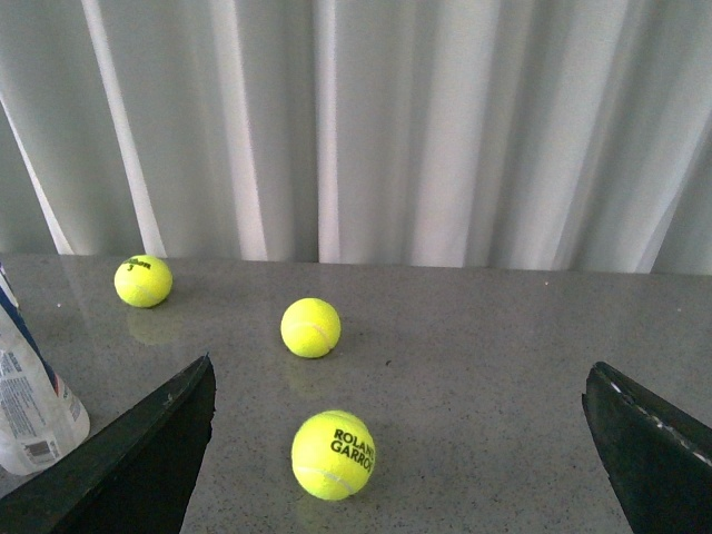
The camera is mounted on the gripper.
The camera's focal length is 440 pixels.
Find the distance between the sliver shows at (29,401) and the ball at (333,454). Tell me briefly.
=> 234 millimetres
Which has the larger distance to the camera, the sliver shows at (29,401) or the spot at pixel (530,270)? Tell me briefly.
=> It would be the spot at pixel (530,270).
Depth to the spot at pixel (2,141), please. Tell me briefly.
=> I'd estimate 630 millimetres.
Depth of the spot at pixel (605,56) minus depth of the spot at pixel (130,495)? Tell me briefly.
=> It's 478 millimetres farther away.
The spot at pixel (605,56) is how far from the spot at pixel (506,236)? Tell me briefly.
=> Around 287 millimetres.
